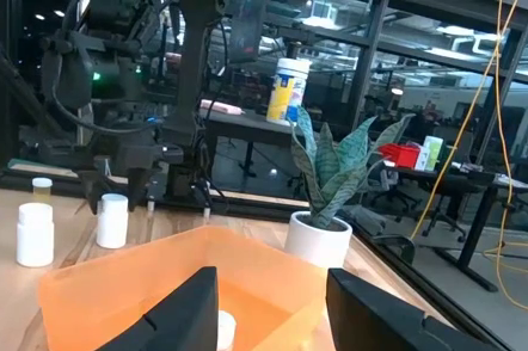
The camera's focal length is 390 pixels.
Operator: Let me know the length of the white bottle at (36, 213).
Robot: about 3.0 inches
